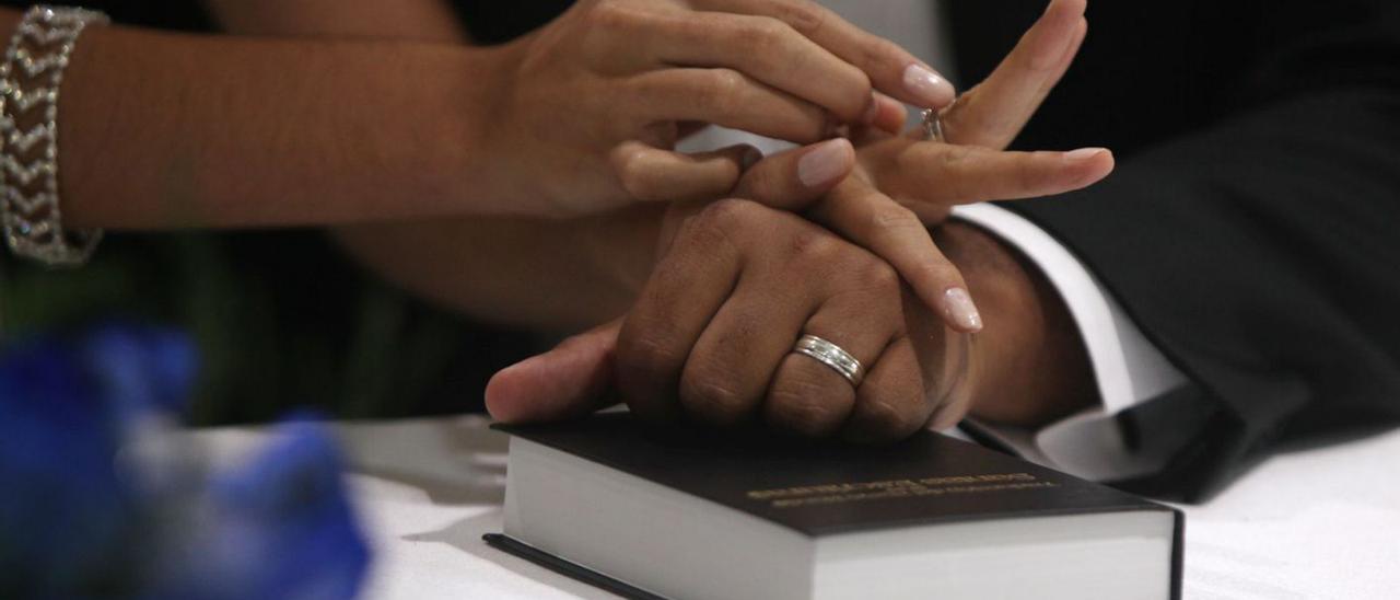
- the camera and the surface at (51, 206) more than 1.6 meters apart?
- No.
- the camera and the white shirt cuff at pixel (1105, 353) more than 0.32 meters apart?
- Yes.
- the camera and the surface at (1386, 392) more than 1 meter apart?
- No.
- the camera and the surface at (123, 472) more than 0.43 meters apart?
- No.
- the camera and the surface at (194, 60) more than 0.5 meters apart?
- Yes.
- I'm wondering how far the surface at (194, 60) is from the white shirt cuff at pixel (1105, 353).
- 31.0 centimeters.
